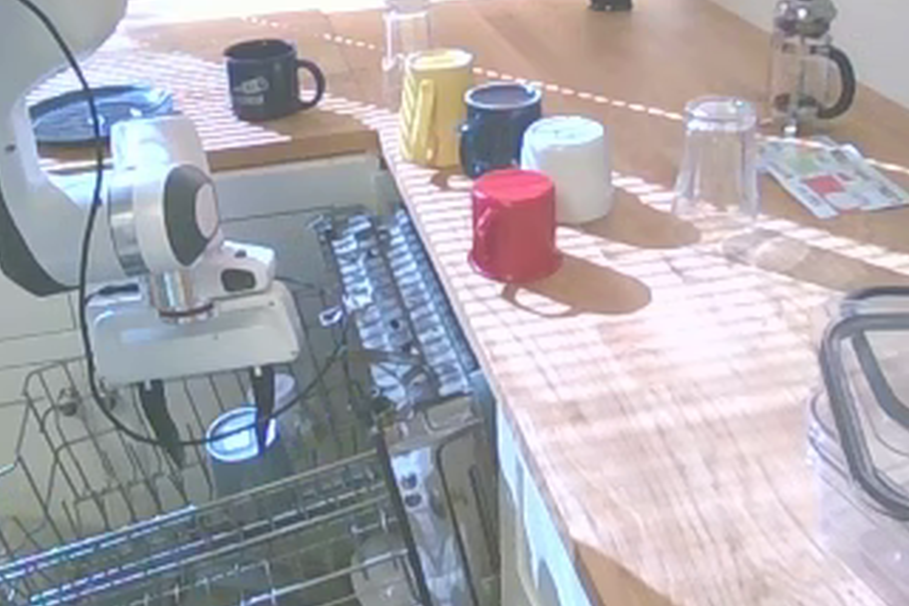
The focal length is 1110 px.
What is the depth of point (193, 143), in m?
1.021
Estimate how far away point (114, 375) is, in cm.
106.9
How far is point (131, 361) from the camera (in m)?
1.065
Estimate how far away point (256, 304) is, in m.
1.045
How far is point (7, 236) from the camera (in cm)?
90.6
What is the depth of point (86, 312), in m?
1.070
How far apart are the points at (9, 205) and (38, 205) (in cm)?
2.3
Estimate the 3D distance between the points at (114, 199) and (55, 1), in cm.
20.2
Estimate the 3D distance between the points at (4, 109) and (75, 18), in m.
0.110
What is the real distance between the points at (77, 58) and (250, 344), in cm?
36.1
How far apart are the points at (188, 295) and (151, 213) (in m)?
0.139
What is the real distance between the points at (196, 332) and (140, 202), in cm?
19.4
